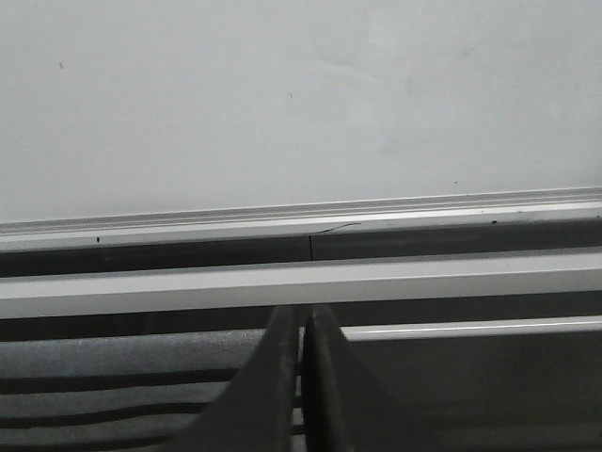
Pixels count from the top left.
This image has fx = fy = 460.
camera depth of the spot at pixel 139,225: 27 cm
camera depth of the spot at pixel 274,150: 24 cm
camera depth of the spot at pixel 357,411: 7 cm
